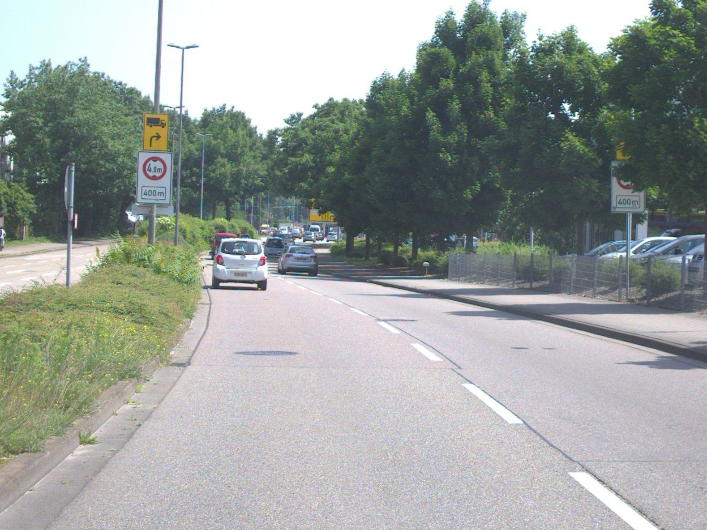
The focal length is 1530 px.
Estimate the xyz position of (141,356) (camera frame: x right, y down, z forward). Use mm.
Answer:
(-2092, 899, 15160)

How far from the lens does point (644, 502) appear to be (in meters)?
9.17

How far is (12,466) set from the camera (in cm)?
961

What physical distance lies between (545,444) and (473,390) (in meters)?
4.11

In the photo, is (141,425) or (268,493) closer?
(268,493)

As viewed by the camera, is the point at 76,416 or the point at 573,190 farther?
the point at 573,190

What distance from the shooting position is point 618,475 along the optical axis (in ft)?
33.4

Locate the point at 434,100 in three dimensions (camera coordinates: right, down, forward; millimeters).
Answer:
(3371, -6863, 64117)

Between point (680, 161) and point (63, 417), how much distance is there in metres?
23.4

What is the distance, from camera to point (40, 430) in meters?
10.7

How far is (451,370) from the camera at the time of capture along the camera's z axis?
1807 centimetres

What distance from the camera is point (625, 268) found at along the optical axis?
40539mm

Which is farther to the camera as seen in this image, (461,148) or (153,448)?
(461,148)

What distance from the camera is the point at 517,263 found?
1994 inches

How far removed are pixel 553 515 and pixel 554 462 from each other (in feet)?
6.66

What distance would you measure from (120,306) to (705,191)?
16914 mm

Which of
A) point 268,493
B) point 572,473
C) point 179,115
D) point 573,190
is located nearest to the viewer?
point 268,493

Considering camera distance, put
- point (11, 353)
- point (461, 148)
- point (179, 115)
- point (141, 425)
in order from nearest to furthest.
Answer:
point (141, 425) < point (11, 353) < point (179, 115) < point (461, 148)

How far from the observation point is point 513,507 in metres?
8.90

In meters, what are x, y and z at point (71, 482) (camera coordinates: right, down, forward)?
(-1.77, 1.36, 9.64)

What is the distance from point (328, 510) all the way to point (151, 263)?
2026 centimetres

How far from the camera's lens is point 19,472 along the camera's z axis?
30.2 feet

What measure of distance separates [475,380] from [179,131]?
21.2 meters
